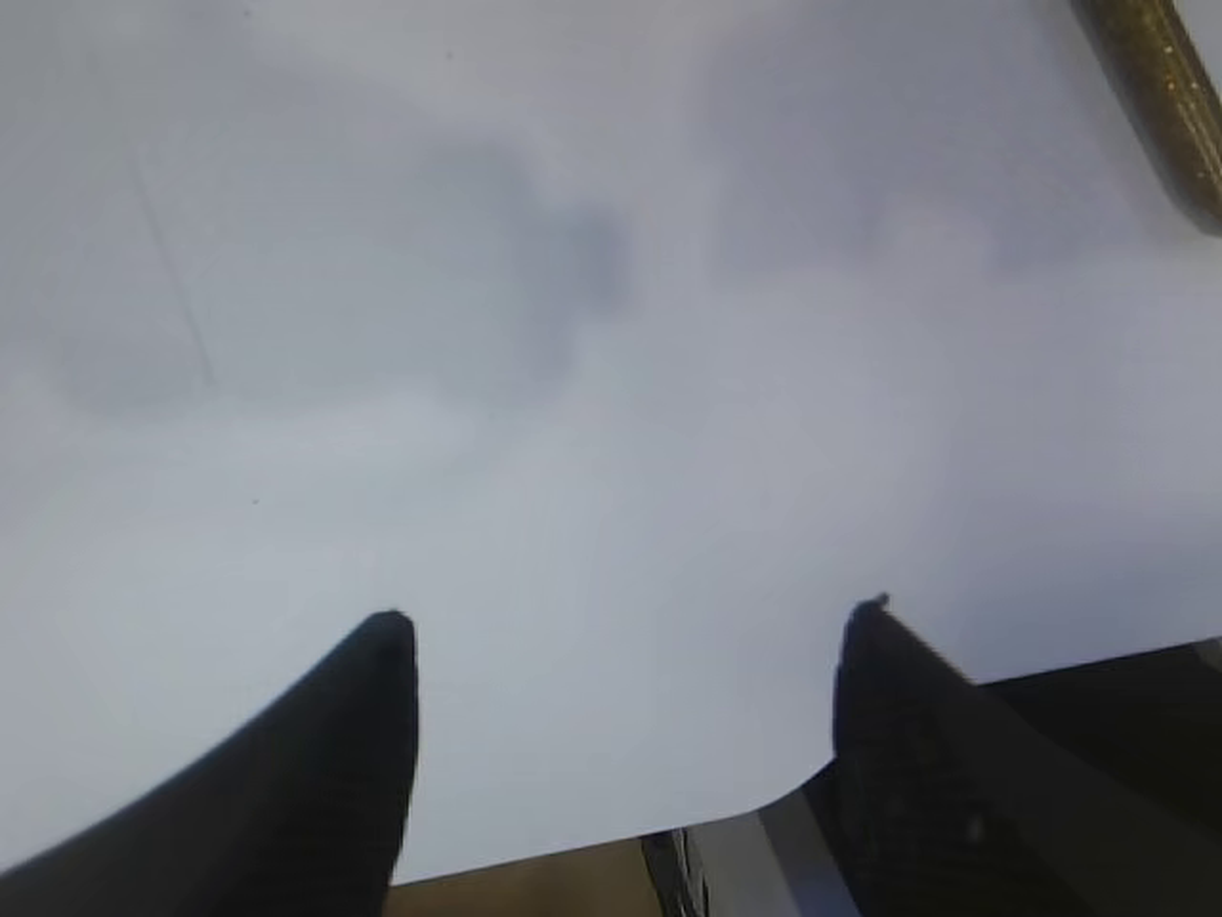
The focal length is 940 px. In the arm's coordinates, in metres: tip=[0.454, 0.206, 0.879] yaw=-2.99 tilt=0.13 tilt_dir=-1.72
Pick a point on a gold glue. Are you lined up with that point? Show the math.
Gold glue: pixel (1154, 86)
Where the gripper would land: (605, 456)
Error right in the picture ≈ 0.116 m
Error up in the picture ≈ 0.082 m
Picture right, in the arm's axes = (cos(yaw), sin(yaw)) = (cos(-2.99), sin(-2.99)) = (-0.989, -0.151)
Picture up, in the arm's axes = (-sin(yaw), cos(yaw)) = (0.151, -0.989)
Move = error right × picture right + error up × picture up = 0.116 × (-0.989, -0.151) + 0.082 × (0.151, -0.989) = (-0.102, -0.099) m
Goal = tip + move = (0.454, 0.206) + (-0.102, -0.099) = (0.352, 0.107) m
Distance to move = √((-0.102)² + (-0.099)²) = 0.142 m
Lined up (within 0.02 m)? 0.142 ≥ 0.02, so no
